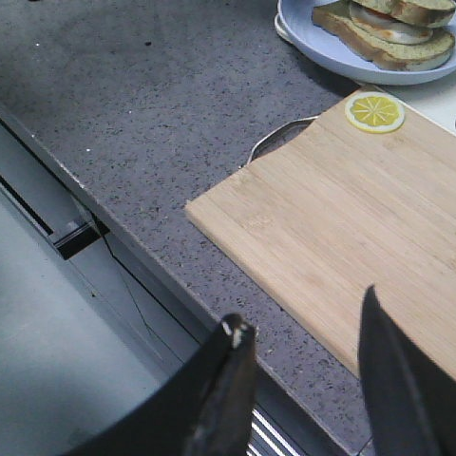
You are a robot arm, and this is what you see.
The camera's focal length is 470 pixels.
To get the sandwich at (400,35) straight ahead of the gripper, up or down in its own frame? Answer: up
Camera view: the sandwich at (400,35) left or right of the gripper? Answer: right
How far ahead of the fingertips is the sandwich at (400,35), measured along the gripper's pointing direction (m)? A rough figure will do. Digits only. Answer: 0.43
